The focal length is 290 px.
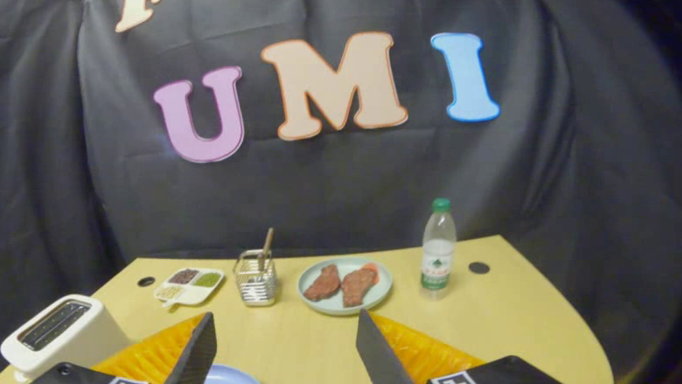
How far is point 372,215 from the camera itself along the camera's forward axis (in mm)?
807

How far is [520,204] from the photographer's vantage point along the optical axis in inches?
30.48

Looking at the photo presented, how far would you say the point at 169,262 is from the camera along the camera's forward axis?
734 mm

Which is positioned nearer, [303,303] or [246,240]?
[303,303]

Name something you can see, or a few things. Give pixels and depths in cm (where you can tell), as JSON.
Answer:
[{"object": "small divided dish", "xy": [191, 287], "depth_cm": 58.4}, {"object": "white toaster", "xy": [64, 332], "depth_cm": 19.2}, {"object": "wire utensil holder", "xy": [256, 276]}, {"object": "yellow table", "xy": [511, 319], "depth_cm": 43.3}, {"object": "water bottle", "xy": [439, 246]}]

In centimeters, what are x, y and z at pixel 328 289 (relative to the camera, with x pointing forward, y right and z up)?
(57.8, -2.1, -23.5)

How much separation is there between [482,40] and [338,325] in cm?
90.6

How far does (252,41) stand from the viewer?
0.641 m

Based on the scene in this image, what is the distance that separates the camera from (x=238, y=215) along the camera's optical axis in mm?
811

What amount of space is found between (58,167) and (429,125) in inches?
45.32

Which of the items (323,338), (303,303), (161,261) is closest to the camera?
(323,338)

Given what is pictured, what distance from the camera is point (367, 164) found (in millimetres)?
757

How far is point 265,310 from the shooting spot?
1.752 ft

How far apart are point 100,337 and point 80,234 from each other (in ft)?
2.194

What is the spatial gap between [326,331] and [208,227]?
1.807 ft

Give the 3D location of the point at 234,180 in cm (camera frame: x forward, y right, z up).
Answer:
(77.4, -29.9, 4.0)

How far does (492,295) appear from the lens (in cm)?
51.4

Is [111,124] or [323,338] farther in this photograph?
[111,124]
